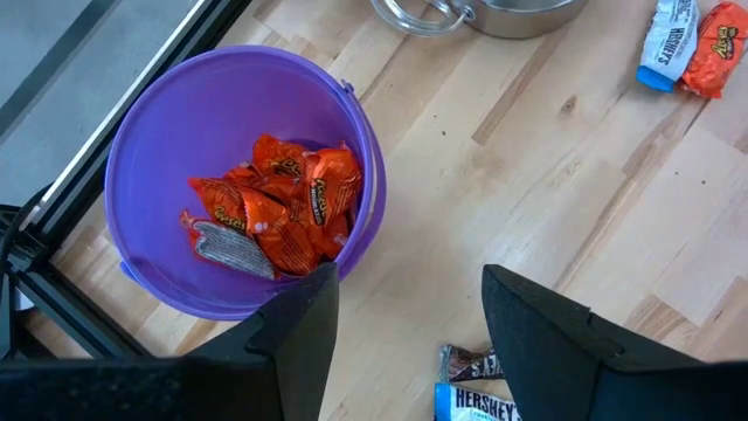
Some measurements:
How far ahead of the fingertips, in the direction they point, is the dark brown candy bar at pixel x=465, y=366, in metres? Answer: 0.122 metres
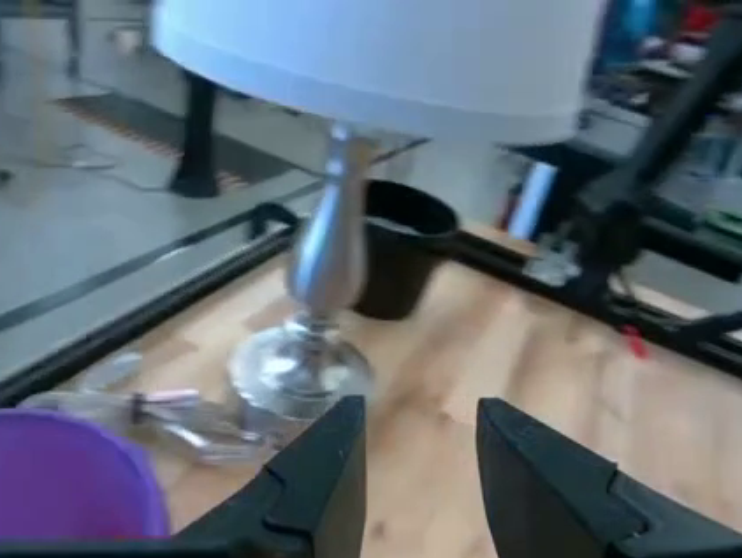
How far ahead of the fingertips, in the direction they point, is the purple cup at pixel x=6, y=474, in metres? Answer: 0.148 metres
